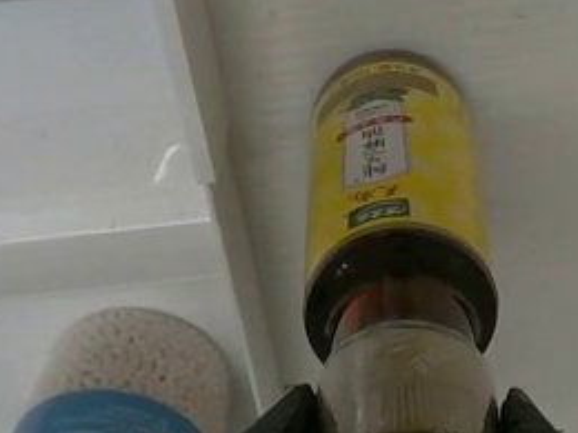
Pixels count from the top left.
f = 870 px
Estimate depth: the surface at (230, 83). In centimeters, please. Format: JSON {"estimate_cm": 25.3}
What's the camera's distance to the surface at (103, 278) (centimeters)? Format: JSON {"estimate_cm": 28.0}
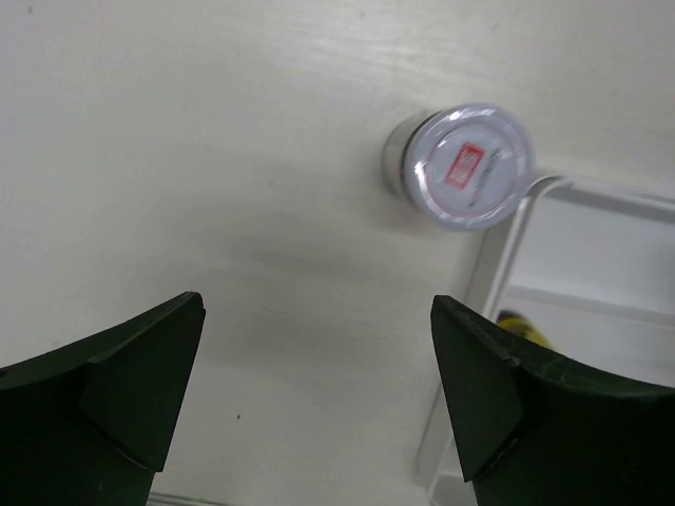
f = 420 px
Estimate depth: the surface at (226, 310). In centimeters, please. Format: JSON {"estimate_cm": 32.1}
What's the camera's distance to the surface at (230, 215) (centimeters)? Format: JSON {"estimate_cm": 30.1}
